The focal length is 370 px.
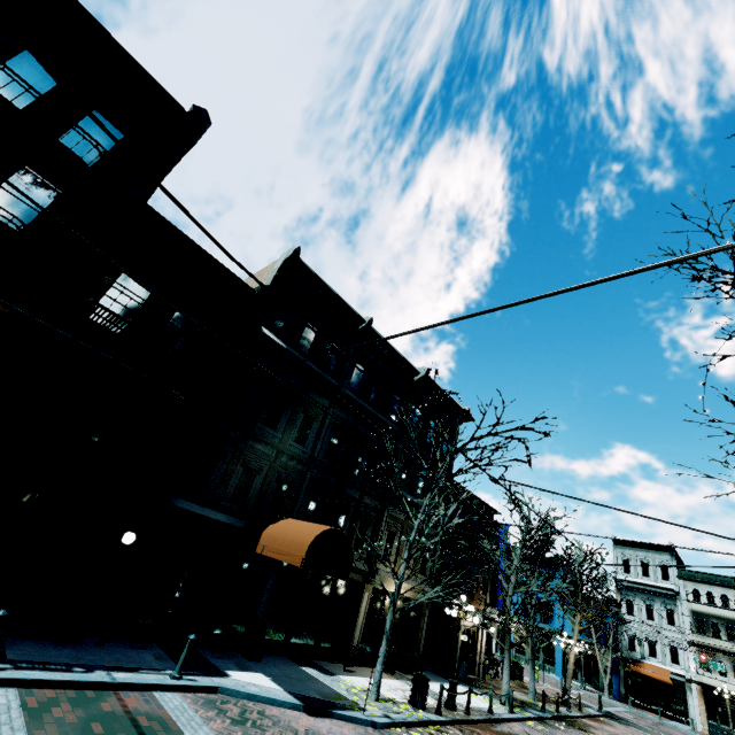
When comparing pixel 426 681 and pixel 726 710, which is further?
pixel 726 710

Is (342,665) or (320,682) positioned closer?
(320,682)

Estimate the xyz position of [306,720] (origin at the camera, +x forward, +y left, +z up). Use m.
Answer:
(9.09, 1.52, -8.73)

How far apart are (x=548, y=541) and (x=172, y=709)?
21.9 meters

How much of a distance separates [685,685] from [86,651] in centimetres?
4669

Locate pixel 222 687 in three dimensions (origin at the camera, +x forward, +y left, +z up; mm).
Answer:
(9109, 3601, -7928)

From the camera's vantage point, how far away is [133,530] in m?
10.0

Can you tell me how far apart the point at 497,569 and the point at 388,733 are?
11.2 meters

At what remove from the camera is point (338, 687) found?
1192 cm

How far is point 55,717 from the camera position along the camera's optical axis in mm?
6156

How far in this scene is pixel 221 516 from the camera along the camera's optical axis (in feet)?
40.3

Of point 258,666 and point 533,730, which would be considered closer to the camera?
point 258,666

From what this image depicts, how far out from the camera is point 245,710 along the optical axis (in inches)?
339

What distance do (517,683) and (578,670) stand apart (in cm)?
1971

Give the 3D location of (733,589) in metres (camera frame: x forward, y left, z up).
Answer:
(33.41, -33.25, -20.20)

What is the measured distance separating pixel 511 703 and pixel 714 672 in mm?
30712

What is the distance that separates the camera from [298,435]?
50.8 ft

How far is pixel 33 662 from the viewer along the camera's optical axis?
7.42 metres

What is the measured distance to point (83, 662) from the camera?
319 inches

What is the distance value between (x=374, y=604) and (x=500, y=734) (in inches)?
242

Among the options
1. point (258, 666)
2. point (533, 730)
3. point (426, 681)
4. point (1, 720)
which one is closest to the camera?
point (1, 720)

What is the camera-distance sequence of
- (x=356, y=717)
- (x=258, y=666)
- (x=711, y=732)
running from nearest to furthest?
(x=356, y=717)
(x=258, y=666)
(x=711, y=732)

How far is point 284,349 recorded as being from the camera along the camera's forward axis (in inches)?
597
